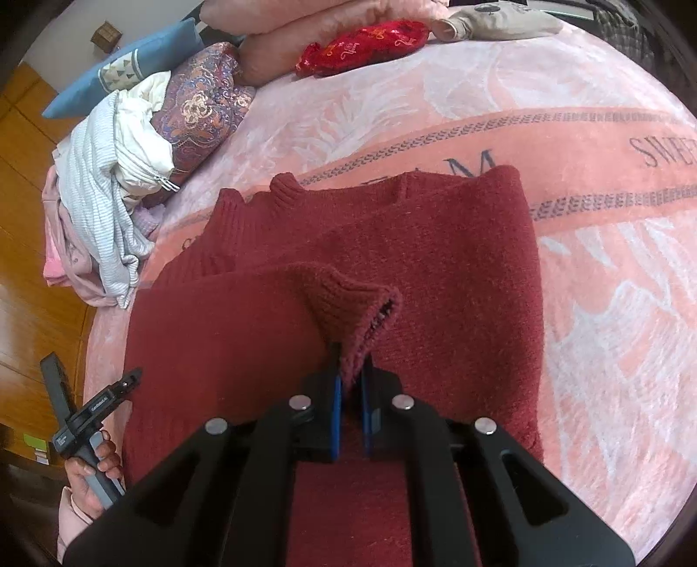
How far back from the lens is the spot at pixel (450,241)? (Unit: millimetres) 146 millimetres
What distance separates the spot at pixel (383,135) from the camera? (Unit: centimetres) 24.8 centimetres
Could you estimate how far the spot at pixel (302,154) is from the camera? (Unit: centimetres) 29.8 centimetres
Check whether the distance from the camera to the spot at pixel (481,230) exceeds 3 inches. Yes
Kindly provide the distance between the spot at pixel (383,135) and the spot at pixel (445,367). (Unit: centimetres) 23.4 centimetres
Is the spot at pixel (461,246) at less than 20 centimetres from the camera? Yes
